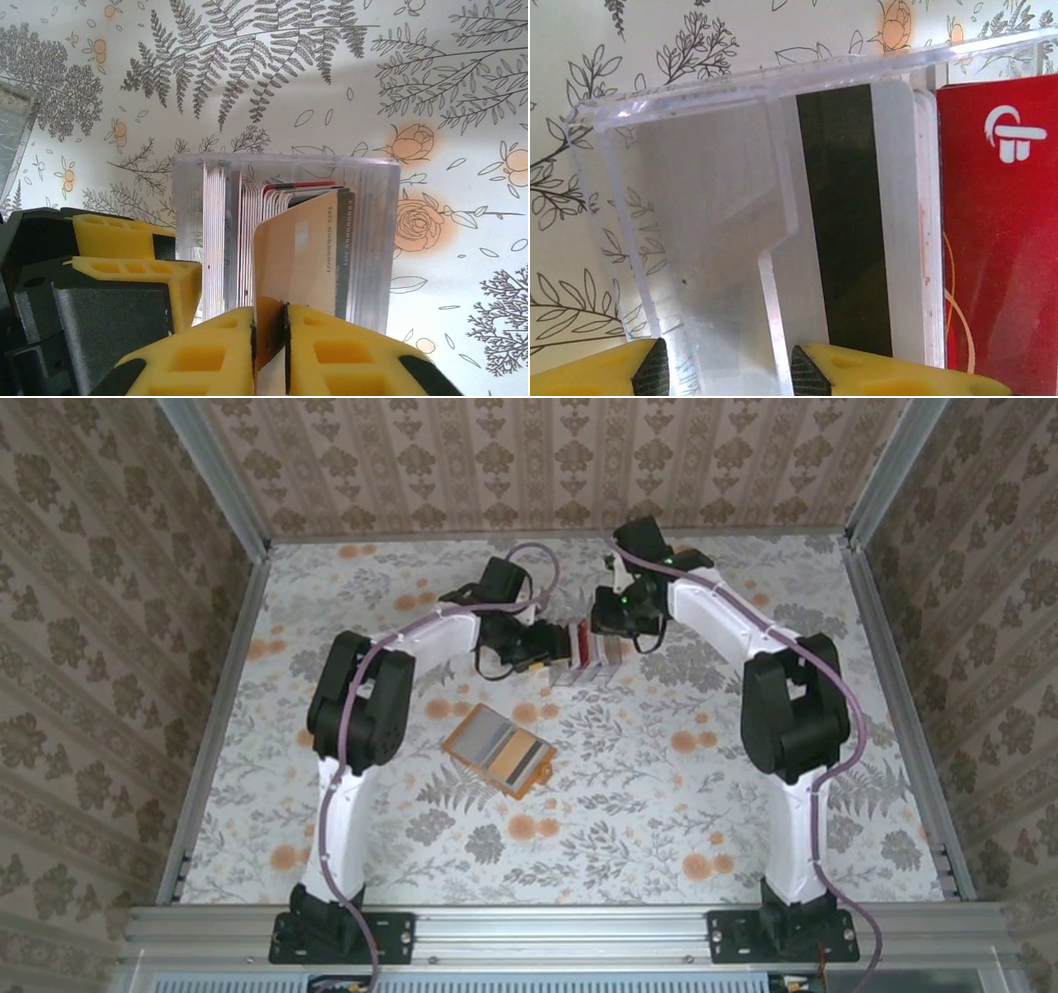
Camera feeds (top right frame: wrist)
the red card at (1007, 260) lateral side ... right
